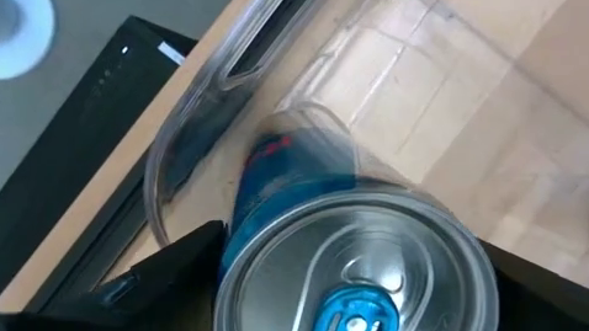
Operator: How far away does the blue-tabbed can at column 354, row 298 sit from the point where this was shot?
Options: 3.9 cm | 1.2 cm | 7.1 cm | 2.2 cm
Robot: 7.1 cm
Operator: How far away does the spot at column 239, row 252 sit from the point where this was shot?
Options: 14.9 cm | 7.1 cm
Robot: 7.1 cm
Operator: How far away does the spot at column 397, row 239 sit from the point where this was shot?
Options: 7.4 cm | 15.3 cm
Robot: 7.4 cm
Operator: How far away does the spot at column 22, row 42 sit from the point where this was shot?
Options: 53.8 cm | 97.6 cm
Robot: 97.6 cm
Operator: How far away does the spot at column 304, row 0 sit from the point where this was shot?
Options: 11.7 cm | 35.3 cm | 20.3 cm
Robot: 20.3 cm
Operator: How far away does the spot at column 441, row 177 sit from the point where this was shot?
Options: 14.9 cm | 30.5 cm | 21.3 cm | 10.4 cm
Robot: 21.3 cm
